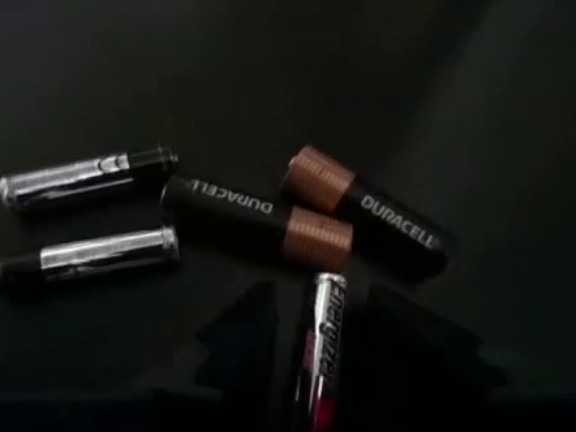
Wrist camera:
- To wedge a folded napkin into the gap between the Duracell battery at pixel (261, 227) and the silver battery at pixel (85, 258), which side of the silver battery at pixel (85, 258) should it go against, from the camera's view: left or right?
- Right
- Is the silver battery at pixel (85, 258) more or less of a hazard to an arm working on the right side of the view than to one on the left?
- Less
